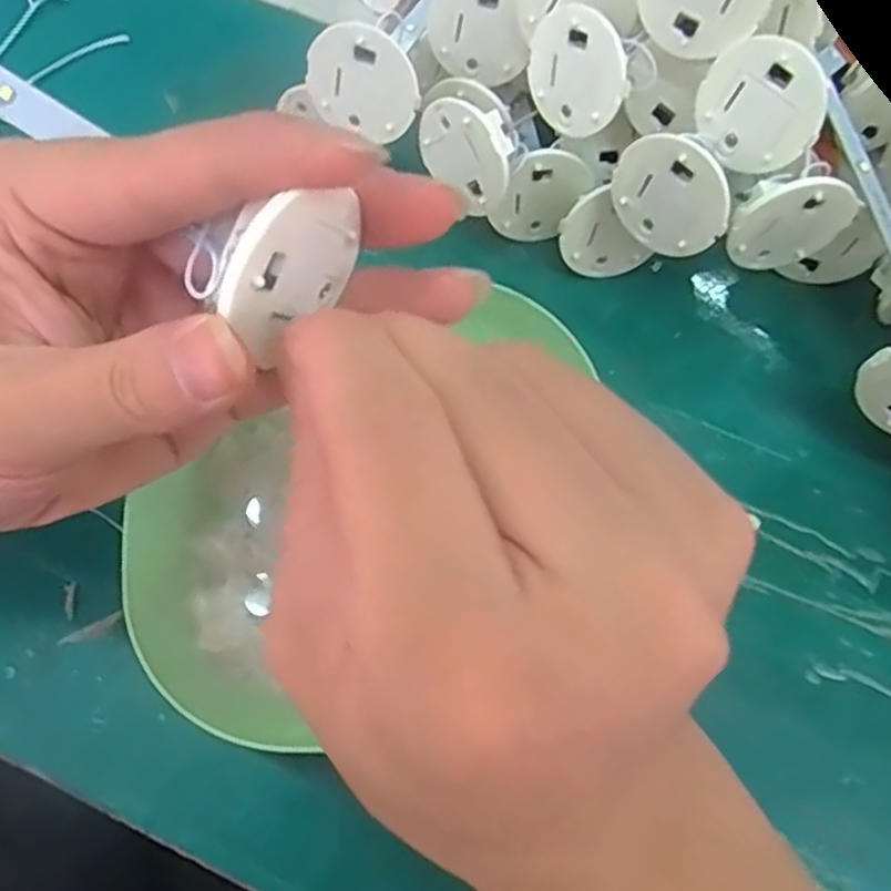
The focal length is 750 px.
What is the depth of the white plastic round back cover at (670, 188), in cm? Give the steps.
Edges: (670, 133), (670, 257)
Physical span ≈ 3.9 cm
Span in the image = 257 − 133 = 124 px
Depth = focal length × physical span ÷ span in the image = 750 × 3.9 ÷ 124 = 23.6 cm
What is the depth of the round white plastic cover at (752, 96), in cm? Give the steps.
Edges: (760, 35), (760, 174)
Physical span ≈ 4.3 cm
Span in the image = 174 − 35 = 139 px
Depth = focal length × physical span ÷ span in the image = 750 × 4.3 ÷ 139 = 23.2 cm
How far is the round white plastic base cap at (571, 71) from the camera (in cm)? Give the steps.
Edges: (577, 3), (577, 138)
Physical span ≈ 4.4 cm
Span in the image = 138 − 3 = 135 px
Depth = focal length × physical span ÷ span in the image = 750 × 4.4 ÷ 135 = 24.4 cm
